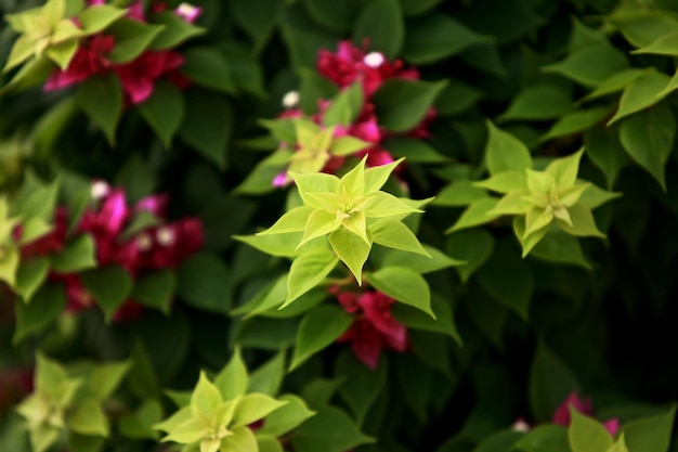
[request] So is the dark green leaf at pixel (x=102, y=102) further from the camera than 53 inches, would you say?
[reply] no
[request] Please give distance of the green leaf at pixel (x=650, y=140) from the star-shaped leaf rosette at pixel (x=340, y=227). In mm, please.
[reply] ~204 millimetres
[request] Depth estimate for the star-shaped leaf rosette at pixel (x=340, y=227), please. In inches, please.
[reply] Around 27.5 inches.
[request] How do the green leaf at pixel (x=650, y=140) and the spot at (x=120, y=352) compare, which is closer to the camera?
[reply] Pretty sure it's the green leaf at pixel (x=650, y=140).
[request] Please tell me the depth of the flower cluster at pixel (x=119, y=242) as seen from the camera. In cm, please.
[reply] Looks like 89.0 centimetres.
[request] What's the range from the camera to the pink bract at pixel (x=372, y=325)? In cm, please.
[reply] 81.0 centimetres.
